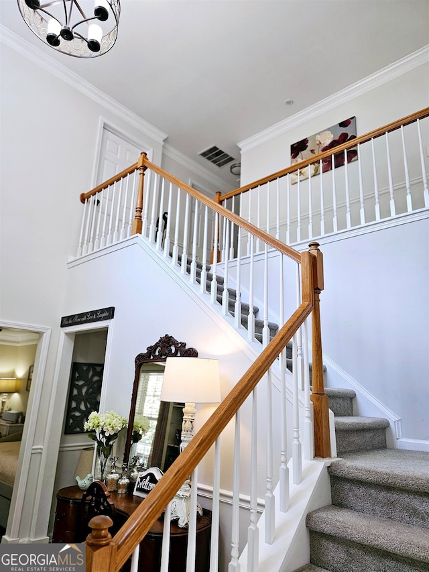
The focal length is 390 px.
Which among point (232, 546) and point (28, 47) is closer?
point (232, 546)

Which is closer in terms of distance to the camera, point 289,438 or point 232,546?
point 232,546

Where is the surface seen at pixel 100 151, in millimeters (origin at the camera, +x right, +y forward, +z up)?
(-1578, 5355, 1860)

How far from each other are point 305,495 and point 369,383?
63.5 inches

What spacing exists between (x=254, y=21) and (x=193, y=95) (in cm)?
136

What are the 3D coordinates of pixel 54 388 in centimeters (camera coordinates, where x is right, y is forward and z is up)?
(-178, 432, -114)

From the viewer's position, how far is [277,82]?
5.02m

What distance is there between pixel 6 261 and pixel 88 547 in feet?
12.3

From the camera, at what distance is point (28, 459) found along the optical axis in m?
3.99

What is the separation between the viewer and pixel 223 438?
2.64 m

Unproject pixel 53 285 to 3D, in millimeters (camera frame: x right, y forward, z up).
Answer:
(-1899, 4570, 8)

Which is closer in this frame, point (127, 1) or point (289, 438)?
point (289, 438)

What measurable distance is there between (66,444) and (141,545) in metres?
2.89

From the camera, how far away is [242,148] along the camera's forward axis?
6277 mm

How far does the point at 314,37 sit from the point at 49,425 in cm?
519

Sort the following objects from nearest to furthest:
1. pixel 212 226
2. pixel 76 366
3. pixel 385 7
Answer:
pixel 385 7 < pixel 76 366 < pixel 212 226

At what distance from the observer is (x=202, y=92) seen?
207 inches

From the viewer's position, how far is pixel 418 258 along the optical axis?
3.11 m

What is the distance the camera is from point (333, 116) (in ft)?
17.2

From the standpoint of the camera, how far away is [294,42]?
14.6 feet

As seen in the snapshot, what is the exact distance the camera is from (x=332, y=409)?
2871 millimetres

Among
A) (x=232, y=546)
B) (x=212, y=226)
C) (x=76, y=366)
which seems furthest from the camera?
(x=212, y=226)

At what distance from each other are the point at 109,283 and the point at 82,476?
2038 mm
